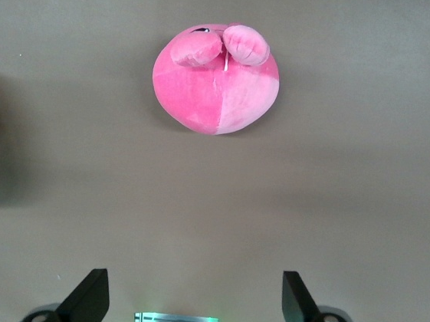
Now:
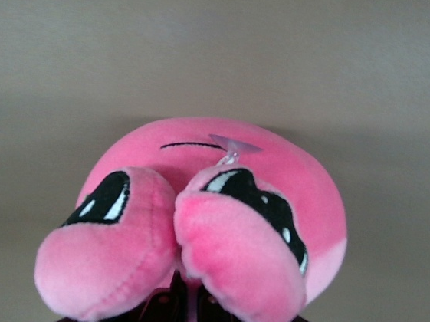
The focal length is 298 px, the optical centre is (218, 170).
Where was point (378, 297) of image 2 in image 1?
[301, 143]
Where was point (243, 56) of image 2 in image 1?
[226, 0]
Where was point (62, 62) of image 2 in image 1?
[133, 1]
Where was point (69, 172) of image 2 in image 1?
[133, 64]
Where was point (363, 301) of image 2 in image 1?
[293, 145]
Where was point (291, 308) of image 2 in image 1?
moved
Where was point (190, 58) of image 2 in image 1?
[199, 0]
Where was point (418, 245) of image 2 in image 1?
[321, 110]
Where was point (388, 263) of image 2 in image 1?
[306, 121]
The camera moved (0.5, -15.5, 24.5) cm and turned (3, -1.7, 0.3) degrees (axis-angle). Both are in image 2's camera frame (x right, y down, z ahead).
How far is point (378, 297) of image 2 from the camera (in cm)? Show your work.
Match in image 1: (301, 143)
Lens distortion: small
Without the rotation = (301, 143) rotated by (-3, 1.7, -0.3) degrees = (310, 158)
Disparity in y = 158 - 297 = -139 px
Pixels from centre = 158 - 170 = -12 px
Depth = (focal length * move down - pixels from centre * move ahead) / disparity = (298 * (-15.5) - (-12) * 24.5) / (-139) = (-4619 - (-294)) / (-139) = -4325 / (-139) = 31.1 cm
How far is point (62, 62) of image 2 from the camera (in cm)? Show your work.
Match in image 1: (133, 1)
Lens distortion: small
Without the rotation = (133, 1) rotated by (-3, 1.7, -0.3) degrees = (144, 23)
Disparity in x = 144 - 62 = 82 px
Pixels from centre = 144 - 218 = -74 px
Depth = (focal length * move right - pixels from centre * move ahead) / disparity = (298 * 0.5 - (-74) * 24.5) / 82 = (149 - (-1813)) / 82 = 1962 / 82 = 23.9 cm
